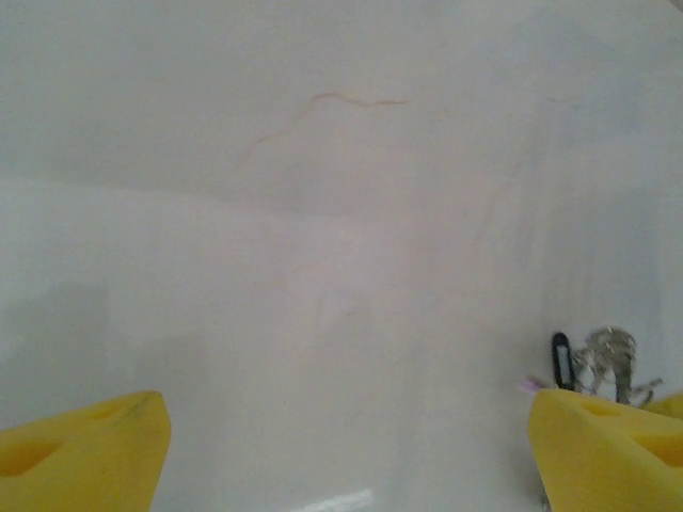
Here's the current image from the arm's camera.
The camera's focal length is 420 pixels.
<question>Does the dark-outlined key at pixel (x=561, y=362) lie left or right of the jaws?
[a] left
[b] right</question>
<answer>b</answer>
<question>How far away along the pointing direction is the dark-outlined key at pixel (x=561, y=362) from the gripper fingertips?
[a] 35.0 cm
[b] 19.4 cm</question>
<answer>b</answer>
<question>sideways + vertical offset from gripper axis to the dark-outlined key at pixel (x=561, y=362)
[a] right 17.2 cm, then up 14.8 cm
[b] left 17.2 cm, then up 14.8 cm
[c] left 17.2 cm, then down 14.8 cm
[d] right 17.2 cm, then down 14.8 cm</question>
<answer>d</answer>
